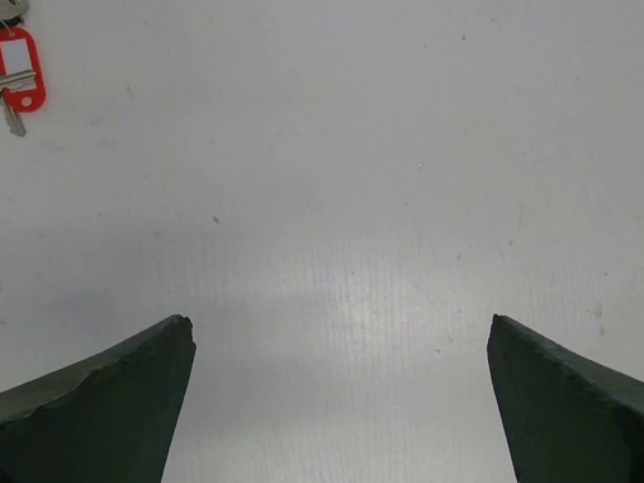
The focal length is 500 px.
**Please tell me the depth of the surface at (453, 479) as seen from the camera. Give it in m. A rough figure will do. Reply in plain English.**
Its depth is about 0.31 meters.

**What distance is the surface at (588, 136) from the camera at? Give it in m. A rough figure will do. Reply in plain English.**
It's 0.35 meters away.

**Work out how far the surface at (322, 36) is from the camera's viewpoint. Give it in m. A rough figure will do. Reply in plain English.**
Somewhere near 0.33 meters.

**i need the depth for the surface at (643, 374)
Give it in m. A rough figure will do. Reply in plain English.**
Depth: 0.34 meters.

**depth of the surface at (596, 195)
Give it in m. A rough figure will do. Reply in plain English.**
0.35 meters.

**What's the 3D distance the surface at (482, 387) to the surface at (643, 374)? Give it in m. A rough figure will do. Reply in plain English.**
About 0.13 meters apart.

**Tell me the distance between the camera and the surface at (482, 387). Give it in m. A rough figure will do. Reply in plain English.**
Approximately 0.32 meters.

